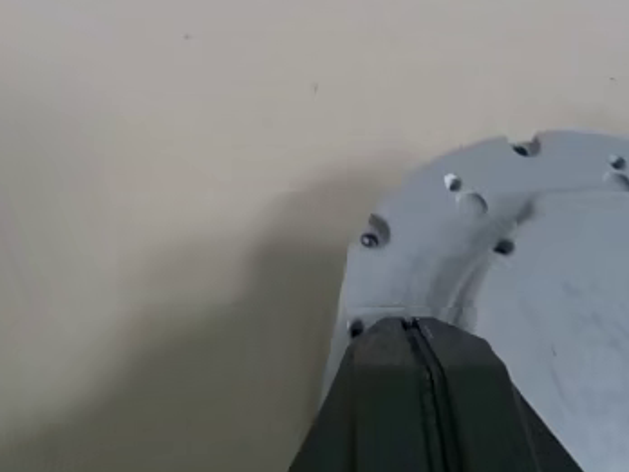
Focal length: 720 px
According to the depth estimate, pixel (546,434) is 7 centimetres from the camera.
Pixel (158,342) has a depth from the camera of 13 centimetres.
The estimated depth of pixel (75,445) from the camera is 11 centimetres.
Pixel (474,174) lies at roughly 12 centimetres from the camera.
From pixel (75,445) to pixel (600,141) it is 11 centimetres.
